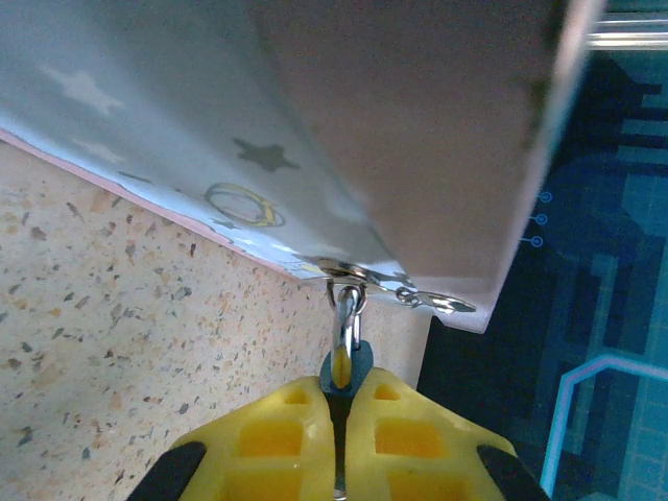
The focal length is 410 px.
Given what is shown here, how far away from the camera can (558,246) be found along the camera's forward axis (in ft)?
2.09

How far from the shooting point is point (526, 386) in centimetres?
62.5

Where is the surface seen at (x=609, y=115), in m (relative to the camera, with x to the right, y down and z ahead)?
(0.438, -0.214, 0.639)

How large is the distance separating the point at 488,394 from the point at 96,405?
65.7 cm

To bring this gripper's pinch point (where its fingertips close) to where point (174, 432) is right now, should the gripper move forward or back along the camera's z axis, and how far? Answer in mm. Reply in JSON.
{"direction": "forward", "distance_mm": 25}

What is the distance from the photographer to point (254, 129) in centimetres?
5.4

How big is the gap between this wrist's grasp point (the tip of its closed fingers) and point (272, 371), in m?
0.08

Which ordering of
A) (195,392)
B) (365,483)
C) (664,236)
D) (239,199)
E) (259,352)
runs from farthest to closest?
(664,236), (259,352), (195,392), (239,199), (365,483)

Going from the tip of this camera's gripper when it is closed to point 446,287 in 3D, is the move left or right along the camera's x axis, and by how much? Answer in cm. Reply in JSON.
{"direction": "right", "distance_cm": 2.6}

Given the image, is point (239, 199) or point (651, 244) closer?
point (239, 199)

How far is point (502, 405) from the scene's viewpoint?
24.93 inches

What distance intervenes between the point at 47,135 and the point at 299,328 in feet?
0.44

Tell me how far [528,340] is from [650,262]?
207 millimetres

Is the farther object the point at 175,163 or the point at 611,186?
the point at 611,186

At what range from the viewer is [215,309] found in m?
0.12

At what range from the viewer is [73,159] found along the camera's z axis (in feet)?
0.23

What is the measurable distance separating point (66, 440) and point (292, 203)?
72 mm

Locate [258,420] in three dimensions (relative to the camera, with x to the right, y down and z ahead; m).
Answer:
(-0.013, 0.030, 0.070)

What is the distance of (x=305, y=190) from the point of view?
2.58 inches

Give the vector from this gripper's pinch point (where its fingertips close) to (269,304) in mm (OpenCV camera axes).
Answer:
(-26, -14, 62)

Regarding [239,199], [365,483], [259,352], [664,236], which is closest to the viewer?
[365,483]

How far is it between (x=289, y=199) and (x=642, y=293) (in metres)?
0.70

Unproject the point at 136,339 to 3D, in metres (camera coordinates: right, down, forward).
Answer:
(-0.048, 0.022, 0.098)

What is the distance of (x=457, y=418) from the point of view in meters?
0.07

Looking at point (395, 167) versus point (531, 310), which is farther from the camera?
point (531, 310)

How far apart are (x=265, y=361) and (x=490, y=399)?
0.58 metres

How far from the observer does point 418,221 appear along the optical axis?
2.65 inches
